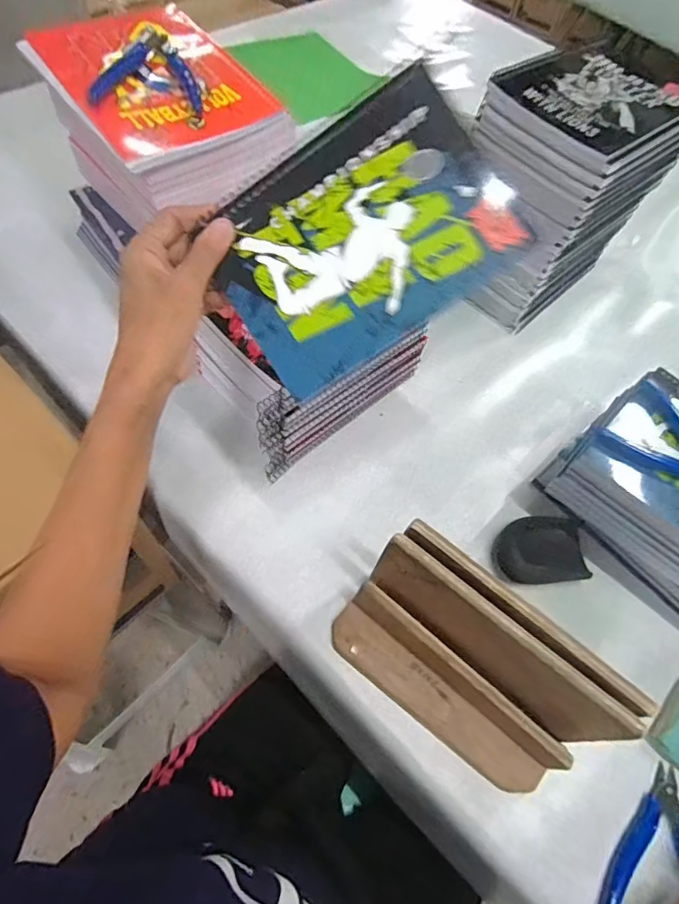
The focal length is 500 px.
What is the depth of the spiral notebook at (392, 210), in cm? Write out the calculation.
Edges: (236, 313), (478, 148)
Physical size: about 19.8 cm
Apparent size = sqrt((478 - 236)^2 + (313 - 148)^2) = 293 px
Depth = focal length * physical size / apparent size = 500 * 19.8 / 293 = 33.8 cm
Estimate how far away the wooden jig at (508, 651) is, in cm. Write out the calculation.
Edges: (388, 541), (641, 738)
Physical size: about 25.1 cm
Apparent size = sqrt((641 - 388)^2 + (738 - 541)^2) = 321 px
Depth = focal length * physical size / apparent size = 500 * 25.1 / 321 = 39.1 cm
